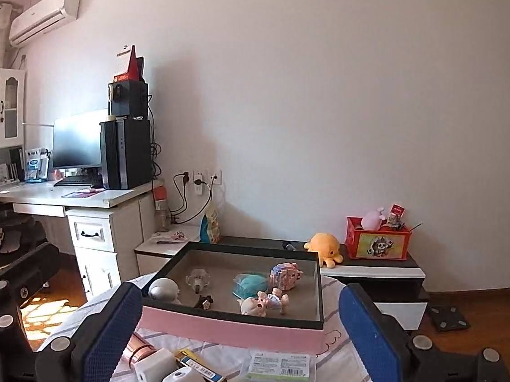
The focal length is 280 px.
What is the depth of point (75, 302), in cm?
153.0
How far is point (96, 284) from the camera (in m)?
1.316
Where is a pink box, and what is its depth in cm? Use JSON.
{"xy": [231, 330], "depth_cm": 36.4}
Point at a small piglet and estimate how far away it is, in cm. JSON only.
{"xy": [264, 303], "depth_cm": 40.6}
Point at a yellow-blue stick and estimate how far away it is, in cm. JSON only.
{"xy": [203, 371], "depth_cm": 28.4}
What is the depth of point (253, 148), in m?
1.517
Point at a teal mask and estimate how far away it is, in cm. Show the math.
Location: (250, 284)
Endpoints: (232, 288), (267, 283)
Size in the image = sqrt((267 - 232)^2 + (288 - 283)^2) = 35 px
Physical size ≈ 6.3 cm
Distance = focal length * physical size / size in the image = 280 * 6.3 / 35 = 50.4 cm
